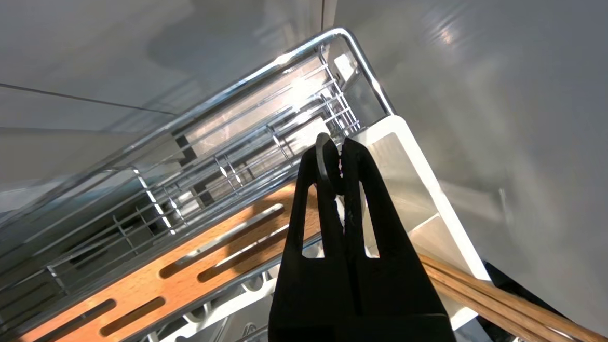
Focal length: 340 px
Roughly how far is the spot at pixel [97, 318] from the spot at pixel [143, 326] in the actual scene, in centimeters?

Looks like 4.1 centimeters.

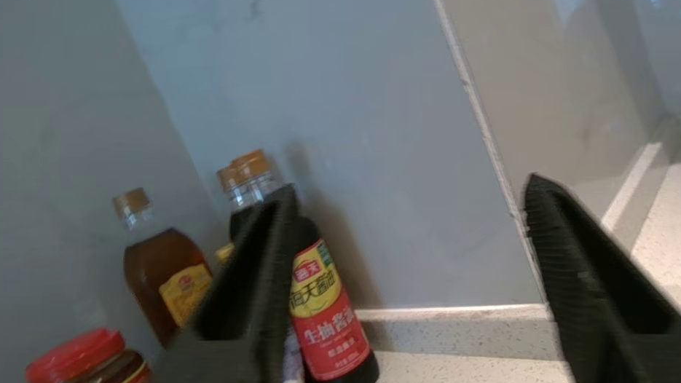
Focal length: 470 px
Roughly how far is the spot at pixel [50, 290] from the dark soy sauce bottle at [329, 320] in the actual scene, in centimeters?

Looks like 31.9 centimeters.

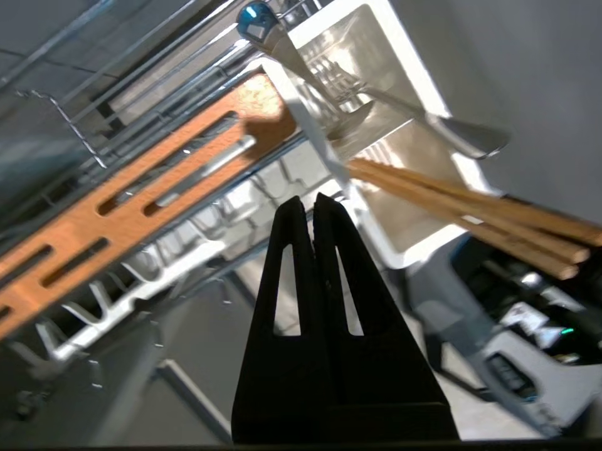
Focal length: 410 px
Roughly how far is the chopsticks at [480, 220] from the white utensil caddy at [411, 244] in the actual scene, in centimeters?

Looks like 4.2 centimeters.

